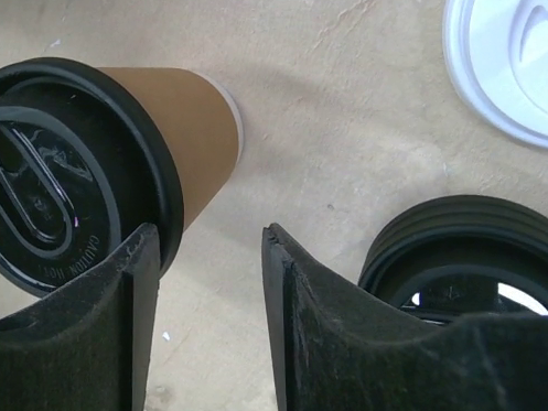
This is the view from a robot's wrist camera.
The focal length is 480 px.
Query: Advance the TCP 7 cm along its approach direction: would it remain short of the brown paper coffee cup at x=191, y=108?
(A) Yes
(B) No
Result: (B)
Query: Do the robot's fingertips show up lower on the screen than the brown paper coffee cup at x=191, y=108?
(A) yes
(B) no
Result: (A)
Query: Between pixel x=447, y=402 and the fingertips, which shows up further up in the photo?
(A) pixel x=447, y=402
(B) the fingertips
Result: (B)
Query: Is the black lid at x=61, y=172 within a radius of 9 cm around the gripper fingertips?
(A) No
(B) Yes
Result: (B)
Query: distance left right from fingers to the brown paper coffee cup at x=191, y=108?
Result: Left: 0.8 cm.
